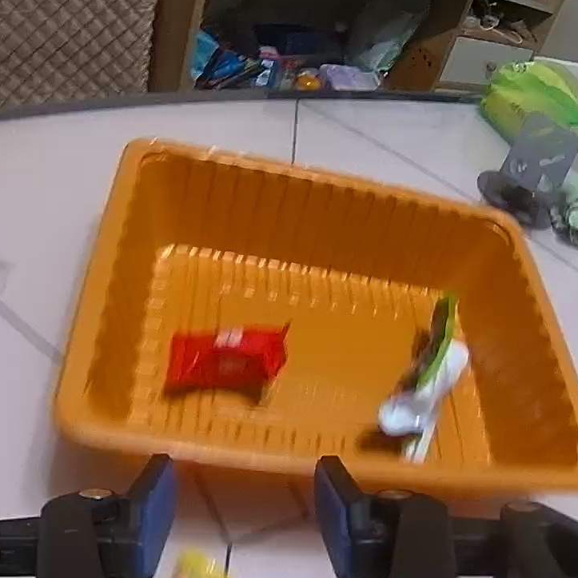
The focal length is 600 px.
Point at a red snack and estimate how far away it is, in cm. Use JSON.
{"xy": [238, 360], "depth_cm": 31.5}
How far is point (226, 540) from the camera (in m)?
0.281
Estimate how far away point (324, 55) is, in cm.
128.6
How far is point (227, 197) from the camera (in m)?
0.381
